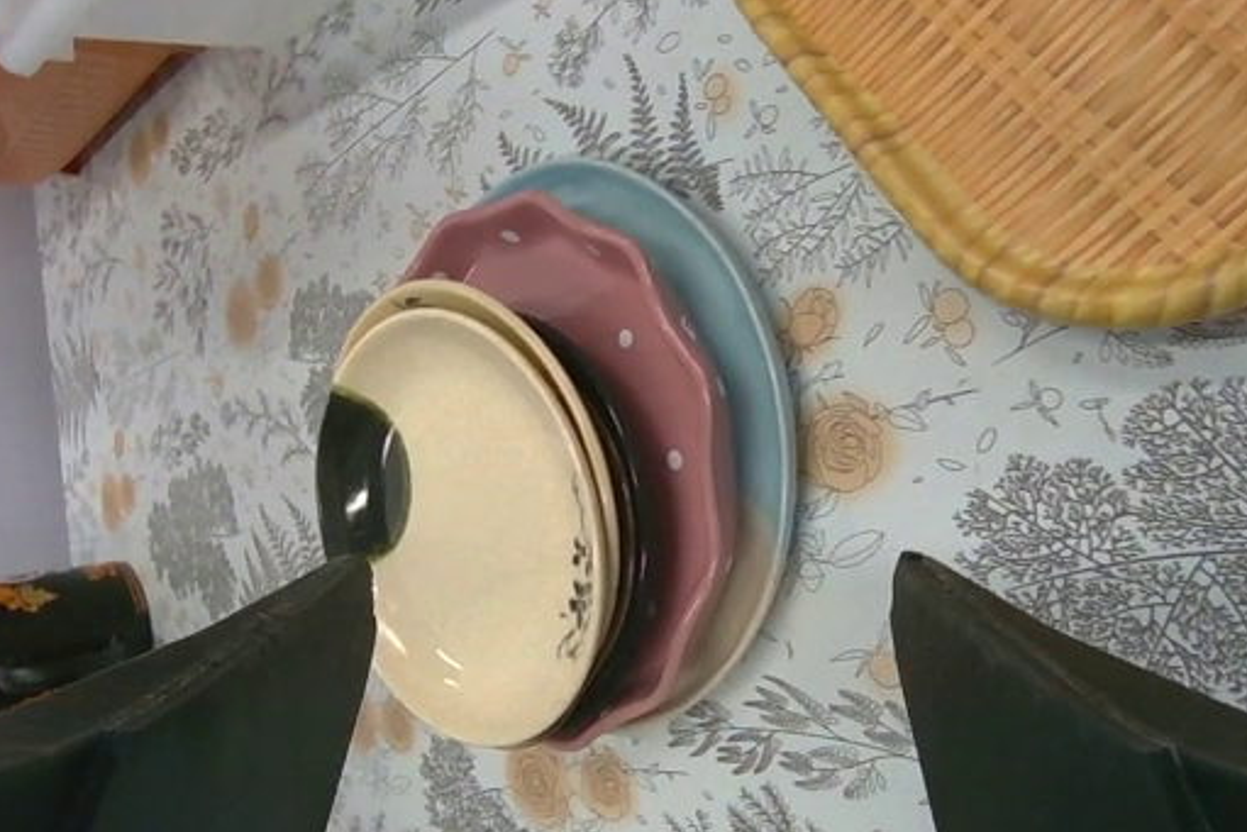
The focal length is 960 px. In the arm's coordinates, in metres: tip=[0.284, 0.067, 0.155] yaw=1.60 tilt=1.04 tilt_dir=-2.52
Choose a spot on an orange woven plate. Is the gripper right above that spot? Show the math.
Orange woven plate: at (1123, 79)
Going straight down, the gripper lands at: (1009, 500)
Gap right in the picture ≈ 0.032 m
Gap up in the picture ≈ 0.096 m
Picture right, in the arm's axes = (cos(yaw), sin(yaw)) = (cos(1.60), sin(1.60)) = (-0.029, 1.000)
Picture up, in the arm's axes = (-sin(yaw), cos(yaw)) = (-1.000, -0.029)
Move = gap right × picture right + gap up × picture up = 0.032 × (-0.029, 1.000) + 0.096 × (-1.000, -0.029) = (-0.097, 0.029) m
Goal = tip + move = (0.284, 0.067) + (-0.097, 0.029) = (0.187, 0.096) m
Length of the move = √((-0.097)² + 0.029²) = 0.101 m
Lined up (within 0.02 m)? 0.101 ≥ 0.02, so no
